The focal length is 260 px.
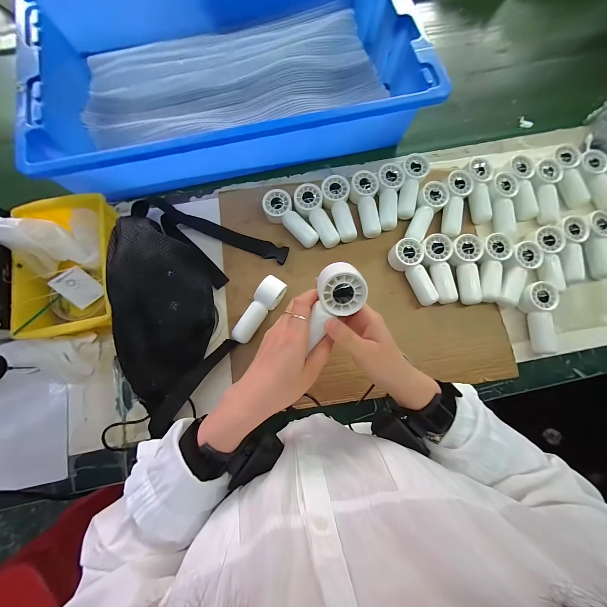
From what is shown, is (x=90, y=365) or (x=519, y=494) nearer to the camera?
(x=519, y=494)

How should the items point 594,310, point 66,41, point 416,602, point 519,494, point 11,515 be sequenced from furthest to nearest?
point 11,515
point 66,41
point 594,310
point 519,494
point 416,602

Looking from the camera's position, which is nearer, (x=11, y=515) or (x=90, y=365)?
(x=90, y=365)

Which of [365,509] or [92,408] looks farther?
[92,408]

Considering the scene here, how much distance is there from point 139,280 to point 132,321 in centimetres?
5.1

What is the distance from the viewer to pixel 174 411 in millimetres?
344

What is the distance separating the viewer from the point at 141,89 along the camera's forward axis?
51.0cm

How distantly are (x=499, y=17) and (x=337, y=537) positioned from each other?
136.7 cm

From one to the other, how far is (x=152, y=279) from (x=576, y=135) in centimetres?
78.3

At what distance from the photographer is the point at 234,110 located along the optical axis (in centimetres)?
51.3

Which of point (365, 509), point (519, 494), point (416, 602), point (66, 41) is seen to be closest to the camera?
point (416, 602)

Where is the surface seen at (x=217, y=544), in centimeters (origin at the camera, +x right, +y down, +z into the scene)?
(-6.8, 19.0, 20.4)

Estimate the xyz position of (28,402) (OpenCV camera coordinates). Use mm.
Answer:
(-407, 147, 382)

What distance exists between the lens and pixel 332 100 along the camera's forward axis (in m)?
0.523

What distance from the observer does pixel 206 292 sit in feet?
1.269

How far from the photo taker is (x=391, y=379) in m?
0.267

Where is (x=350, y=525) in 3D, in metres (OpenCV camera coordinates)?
(0.037, 0.173, 0.201)

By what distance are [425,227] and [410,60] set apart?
270 millimetres

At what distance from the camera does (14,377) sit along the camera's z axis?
1.264 ft

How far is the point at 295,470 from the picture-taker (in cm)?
24.6

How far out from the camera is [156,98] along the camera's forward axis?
510mm

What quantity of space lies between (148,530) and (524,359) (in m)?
0.528

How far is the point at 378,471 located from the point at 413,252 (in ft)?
1.025
